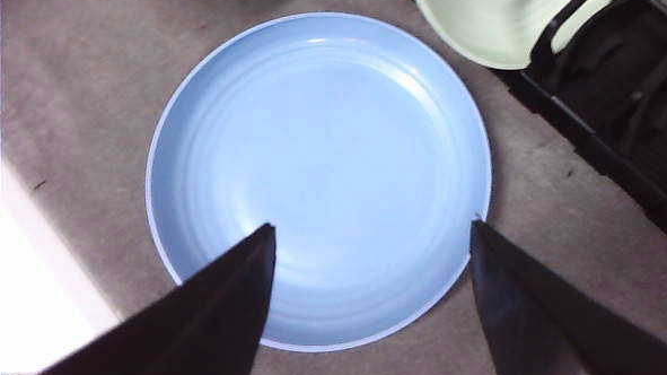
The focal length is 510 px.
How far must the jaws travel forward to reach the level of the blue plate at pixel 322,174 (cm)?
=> 17.8cm
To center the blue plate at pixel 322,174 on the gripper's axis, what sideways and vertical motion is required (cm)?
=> 3.0cm to the left / 7.6cm down
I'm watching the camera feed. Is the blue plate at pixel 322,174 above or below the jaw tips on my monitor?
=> above
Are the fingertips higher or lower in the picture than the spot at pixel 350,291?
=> higher
